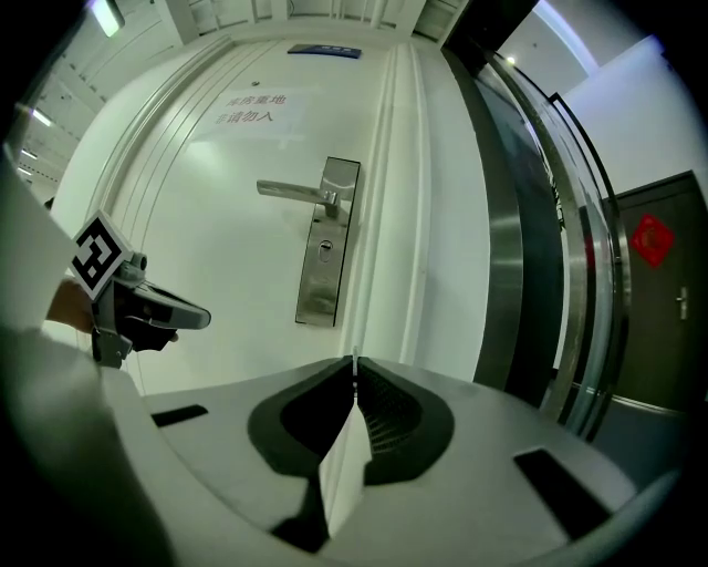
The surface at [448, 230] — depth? Along the camera's viewing axis, the surface at [448, 230] is 30.2 centimetres out.
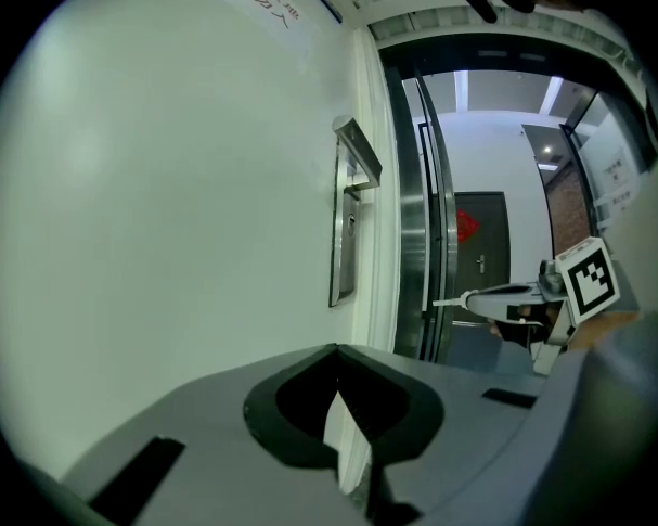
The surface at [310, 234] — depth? Along the camera's viewing axis, the surface at [310, 234] is 20.1 centimetres out.
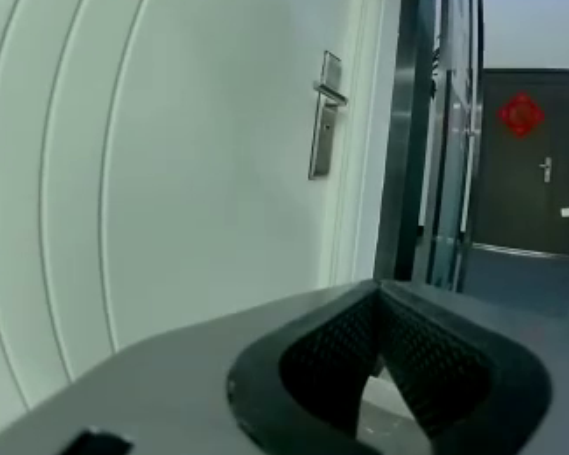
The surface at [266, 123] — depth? Along the camera's viewing axis, the surface at [266, 123] is 52.4 centimetres out.
